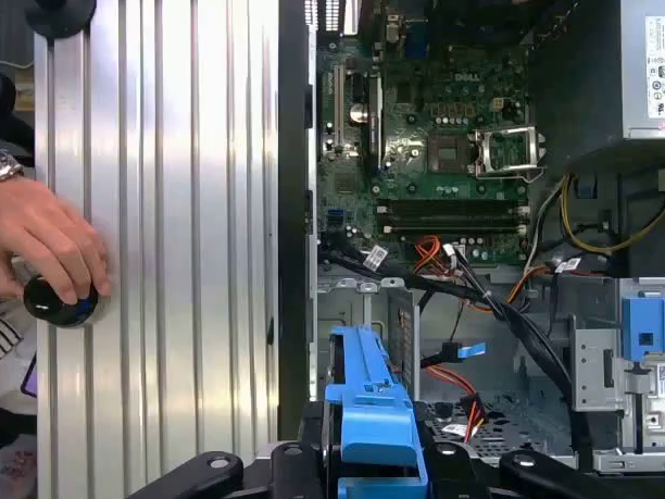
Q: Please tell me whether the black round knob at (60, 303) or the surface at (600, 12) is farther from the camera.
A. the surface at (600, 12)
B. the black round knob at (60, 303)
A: B
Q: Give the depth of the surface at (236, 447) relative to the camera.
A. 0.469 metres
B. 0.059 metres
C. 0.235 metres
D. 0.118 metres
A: A
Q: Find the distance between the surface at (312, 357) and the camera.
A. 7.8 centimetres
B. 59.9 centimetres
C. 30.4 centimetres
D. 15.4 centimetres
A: C
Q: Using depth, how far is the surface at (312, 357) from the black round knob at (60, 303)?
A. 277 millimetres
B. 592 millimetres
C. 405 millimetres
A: A
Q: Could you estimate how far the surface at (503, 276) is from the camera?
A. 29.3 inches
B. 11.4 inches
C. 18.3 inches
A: C
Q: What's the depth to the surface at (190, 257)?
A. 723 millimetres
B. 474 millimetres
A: B
